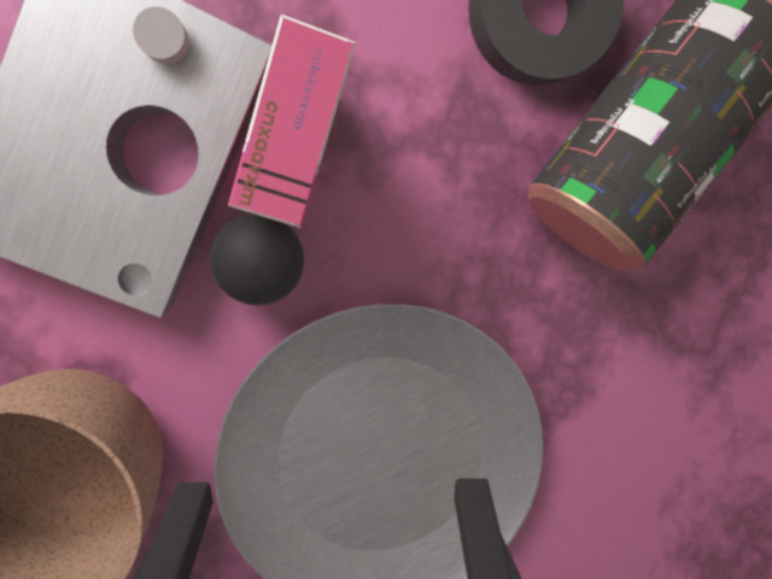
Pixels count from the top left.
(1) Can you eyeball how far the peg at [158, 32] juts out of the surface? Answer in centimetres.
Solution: 1.1 centimetres
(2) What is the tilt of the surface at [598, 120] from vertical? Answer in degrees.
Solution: 16 deg
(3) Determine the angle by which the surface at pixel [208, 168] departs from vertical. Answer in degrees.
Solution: 90 deg
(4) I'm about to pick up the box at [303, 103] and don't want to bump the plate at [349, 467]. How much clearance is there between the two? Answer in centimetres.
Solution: 5.1 centimetres
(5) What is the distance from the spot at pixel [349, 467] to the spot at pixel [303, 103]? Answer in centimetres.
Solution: 20.3 centimetres
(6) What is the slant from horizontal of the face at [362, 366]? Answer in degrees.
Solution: 1 deg
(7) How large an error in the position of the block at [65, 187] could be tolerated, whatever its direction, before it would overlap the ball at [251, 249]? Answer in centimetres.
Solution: 0.8 centimetres
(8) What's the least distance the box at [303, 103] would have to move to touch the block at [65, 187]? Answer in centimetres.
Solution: 0.7 centimetres
